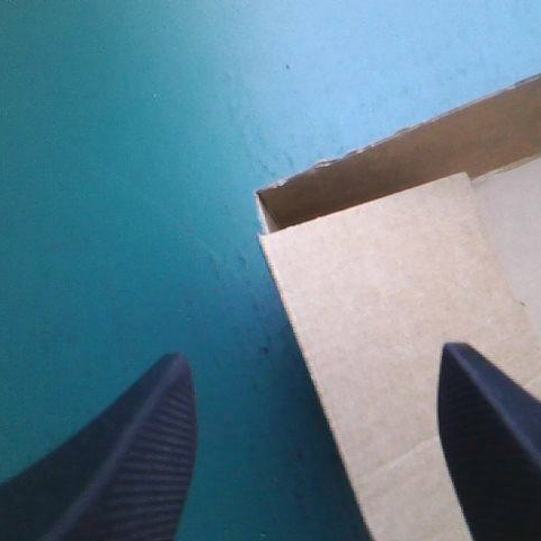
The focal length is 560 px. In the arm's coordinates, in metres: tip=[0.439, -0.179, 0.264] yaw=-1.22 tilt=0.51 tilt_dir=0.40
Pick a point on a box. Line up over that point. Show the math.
Box: at (506, 228)
Going straight down, the gripper lands at: (322, 363)
Error right in the image ~ 0.102 m
Error up in the image ~ 0.065 m
Image right, in the arm's axes = (cos(yaw), sin(yaw)) = (cos(-1.22), sin(-1.22)) = (0.344, -0.939)
Image up, in the arm's axes = (-sin(yaw), cos(yaw)) = (0.939, 0.344)
Move = error right * image right + error up * image up = 0.102 * (0.344, -0.939) + 0.065 * (0.939, 0.344) = (0.096, -0.073) m
Target = tip + move = (0.439, -0.179) + (0.096, -0.073) = (0.535, -0.252) m
Distance to move = sqrt(0.096**2 + (-0.073)**2) = 0.121 m
Lined up before the move (within 0.02 m)? 0.121 >= 0.02, so no
